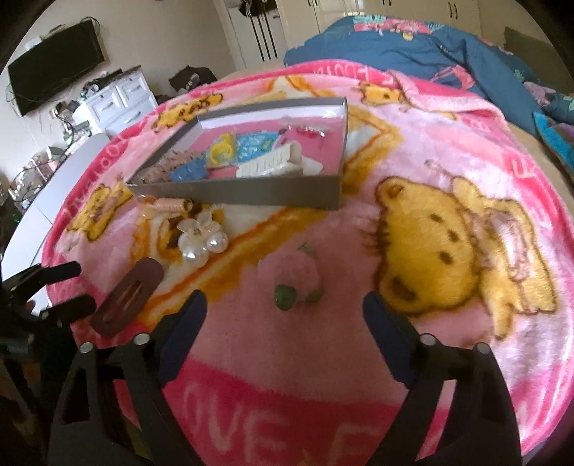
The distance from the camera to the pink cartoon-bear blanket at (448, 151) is 219 millimetres.
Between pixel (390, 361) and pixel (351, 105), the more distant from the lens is pixel (351, 105).
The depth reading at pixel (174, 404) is 115 millimetres.
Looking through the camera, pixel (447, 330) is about 106 millimetres away.
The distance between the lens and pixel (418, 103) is 307 millimetres.
